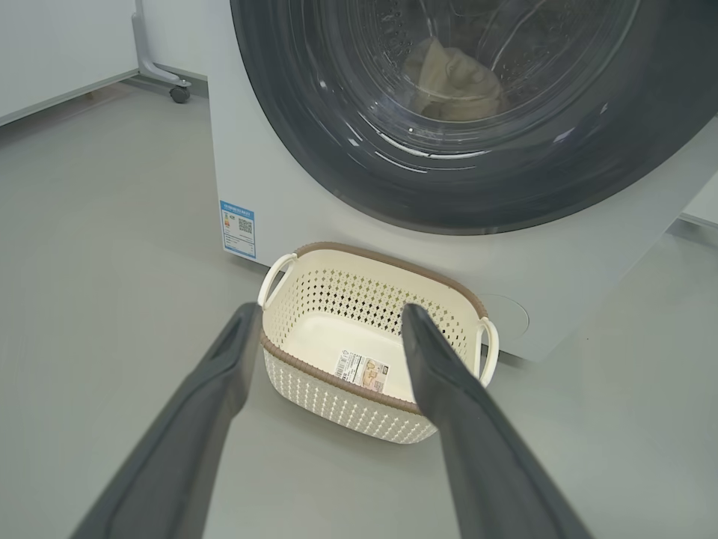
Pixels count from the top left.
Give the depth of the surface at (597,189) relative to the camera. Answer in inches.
14.6
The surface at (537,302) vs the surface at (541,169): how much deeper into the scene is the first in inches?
5.4
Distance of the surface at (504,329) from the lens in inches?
22.6
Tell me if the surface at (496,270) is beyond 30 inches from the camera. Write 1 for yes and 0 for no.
0
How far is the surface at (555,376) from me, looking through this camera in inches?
24.7
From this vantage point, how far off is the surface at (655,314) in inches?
31.4
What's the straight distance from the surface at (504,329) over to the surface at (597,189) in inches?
10.5
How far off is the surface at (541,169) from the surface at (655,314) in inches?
24.9
